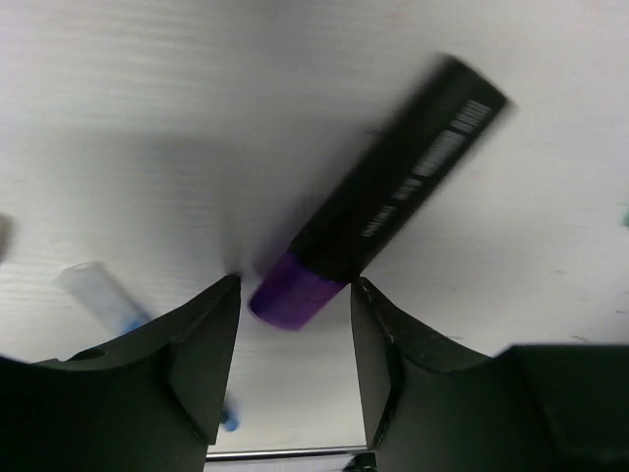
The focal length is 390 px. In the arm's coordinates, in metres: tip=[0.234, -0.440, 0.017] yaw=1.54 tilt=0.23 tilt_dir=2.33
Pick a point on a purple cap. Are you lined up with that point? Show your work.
Purple cap: at (296, 291)
Spot straight below the gripper: (293, 283)
Error right in the picture ≈ 0.000 m
Error up in the picture ≈ 0.010 m (measured parallel to the ground, though from here the point appears below the landing spot)
Picture right, in the arm's axes = (cos(yaw), sin(yaw)) = (cos(1.54), sin(1.54)) = (0.031, 1.000)
Picture up, in the arm's axes = (-sin(yaw), cos(yaw)) = (-1.000, 0.031)
Move = error right × picture right + error up × picture up = 0.000 × (0.031, 1.000) + 0.010 × (-1.000, 0.031) = (-0.010, 0.000) m
New position = tip + move = (0.234, -0.440) + (-0.010, 0.000) = (0.224, -0.440) m
Distance to move = √((-0.010)² + 0.000²) = 0.010 m
Lined up (within 0.02 m)? 0.010 < 0.02, so yes
